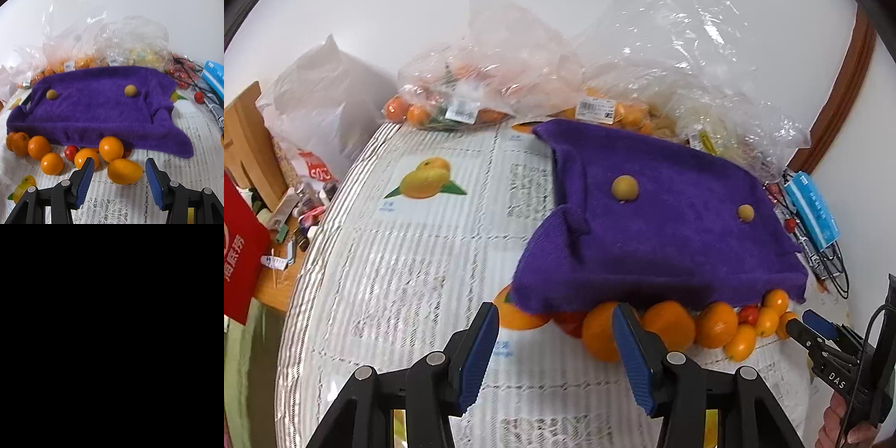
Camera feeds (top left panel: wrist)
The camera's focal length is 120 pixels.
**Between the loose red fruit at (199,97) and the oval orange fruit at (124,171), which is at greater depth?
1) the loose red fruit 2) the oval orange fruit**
1

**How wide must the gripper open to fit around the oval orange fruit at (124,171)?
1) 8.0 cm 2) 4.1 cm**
2

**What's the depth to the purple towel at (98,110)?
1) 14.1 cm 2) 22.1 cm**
2

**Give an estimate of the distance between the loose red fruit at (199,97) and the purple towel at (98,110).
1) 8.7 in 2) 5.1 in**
1

